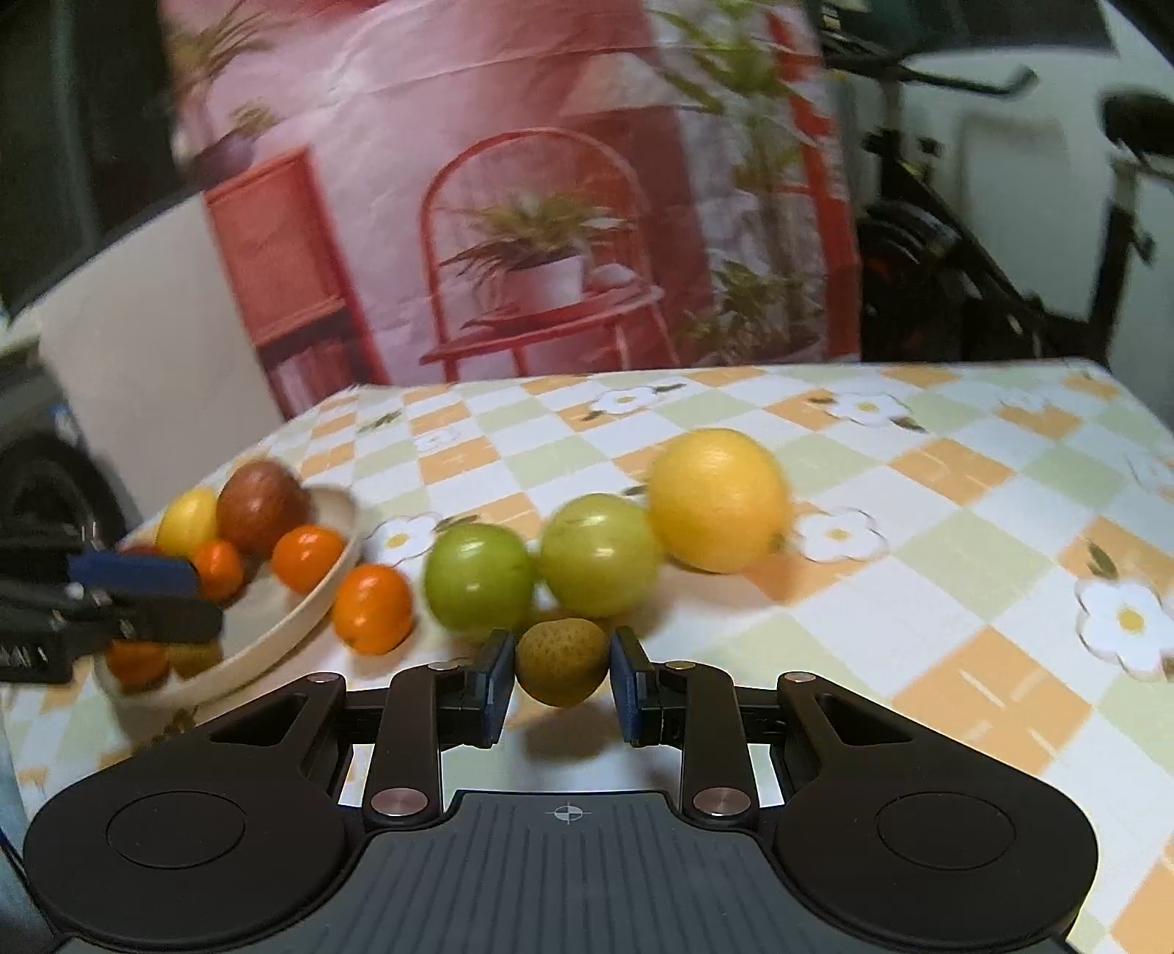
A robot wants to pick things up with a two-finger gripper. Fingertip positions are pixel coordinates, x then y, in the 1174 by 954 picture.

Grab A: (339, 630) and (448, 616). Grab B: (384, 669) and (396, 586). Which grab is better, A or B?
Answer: B

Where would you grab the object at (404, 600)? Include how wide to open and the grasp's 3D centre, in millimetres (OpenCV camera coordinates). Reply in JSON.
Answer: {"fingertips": [[343, 666], [425, 591]], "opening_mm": 52, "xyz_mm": [-76, 49, 224]}

